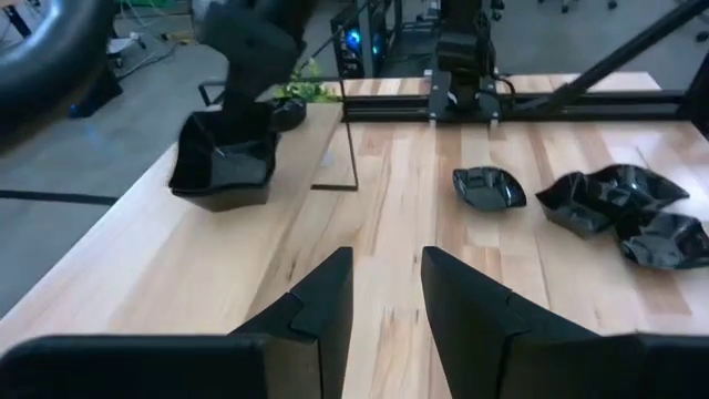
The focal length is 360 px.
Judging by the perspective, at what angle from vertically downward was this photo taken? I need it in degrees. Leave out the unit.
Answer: 48
